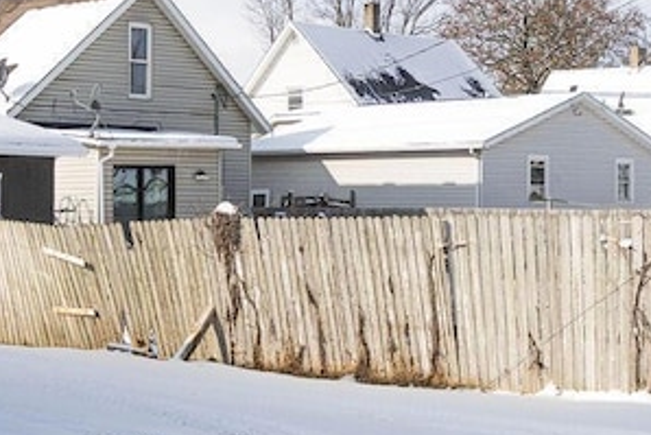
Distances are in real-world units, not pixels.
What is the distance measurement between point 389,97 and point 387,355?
3443 centimetres

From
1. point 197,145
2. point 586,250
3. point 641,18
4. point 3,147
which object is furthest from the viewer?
point 641,18

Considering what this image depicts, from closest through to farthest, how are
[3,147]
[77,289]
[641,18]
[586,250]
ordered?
[586,250], [77,289], [3,147], [641,18]

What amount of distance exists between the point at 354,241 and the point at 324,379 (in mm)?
1426

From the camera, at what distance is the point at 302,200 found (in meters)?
31.5

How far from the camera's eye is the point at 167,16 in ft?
101

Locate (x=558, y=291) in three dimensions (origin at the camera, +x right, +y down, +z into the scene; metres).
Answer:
(2.10, 0.67, 11.80)

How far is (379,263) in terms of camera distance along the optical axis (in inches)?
505

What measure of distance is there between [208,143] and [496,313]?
17.5 metres

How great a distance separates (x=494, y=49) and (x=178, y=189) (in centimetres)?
4222

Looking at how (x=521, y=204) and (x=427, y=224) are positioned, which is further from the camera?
(x=521, y=204)

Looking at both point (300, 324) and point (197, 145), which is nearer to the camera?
point (300, 324)

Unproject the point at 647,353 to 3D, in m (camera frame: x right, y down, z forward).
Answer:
(2.79, 1.17, 11.38)

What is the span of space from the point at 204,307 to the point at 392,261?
230 centimetres

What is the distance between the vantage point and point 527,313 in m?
12.0

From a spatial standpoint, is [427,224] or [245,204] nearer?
[427,224]

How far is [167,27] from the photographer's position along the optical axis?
3104 centimetres

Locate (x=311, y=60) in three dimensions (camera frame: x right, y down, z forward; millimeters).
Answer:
(-532, -5861, 47934)

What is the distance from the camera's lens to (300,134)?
117 feet

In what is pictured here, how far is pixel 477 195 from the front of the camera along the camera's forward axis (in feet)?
101

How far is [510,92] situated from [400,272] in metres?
56.2

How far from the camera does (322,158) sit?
3409 cm

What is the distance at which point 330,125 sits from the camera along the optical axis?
3601 cm
